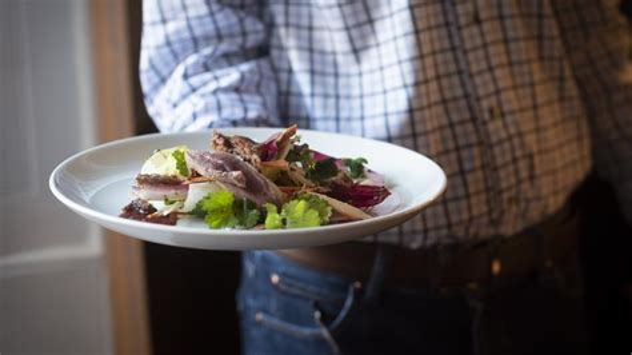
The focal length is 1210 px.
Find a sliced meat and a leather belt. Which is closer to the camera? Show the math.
Sliced meat: pixel (235, 175), depth ~ 83.7 cm
Leather belt: pixel (451, 256), depth ~ 110.3 cm
Depths: 83.7 < 110.3
Answer: sliced meat
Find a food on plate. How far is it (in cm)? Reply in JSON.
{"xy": [254, 184], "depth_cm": 83.7}
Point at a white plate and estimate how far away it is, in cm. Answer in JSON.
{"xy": [124, 160], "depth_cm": 90.1}
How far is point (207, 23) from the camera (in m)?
1.09
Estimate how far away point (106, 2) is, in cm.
137.9
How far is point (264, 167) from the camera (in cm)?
86.9
